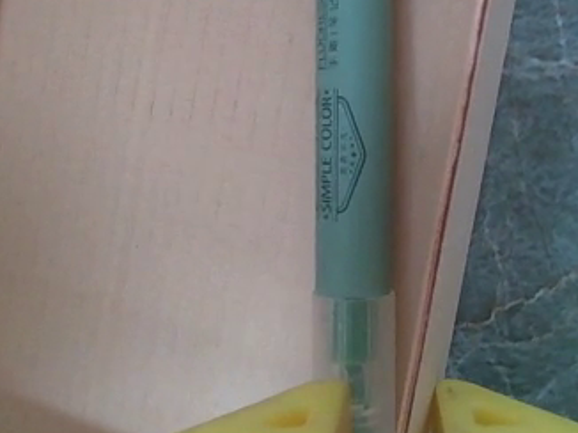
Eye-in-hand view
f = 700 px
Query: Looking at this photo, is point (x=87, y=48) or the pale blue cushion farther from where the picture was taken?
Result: There isn't a pale blue cushion in this view.
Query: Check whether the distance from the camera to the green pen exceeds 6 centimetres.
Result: yes
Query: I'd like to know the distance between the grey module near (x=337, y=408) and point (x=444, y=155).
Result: I don't see any grey module in this image.
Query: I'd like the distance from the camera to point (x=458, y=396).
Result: ~8.4 centimetres
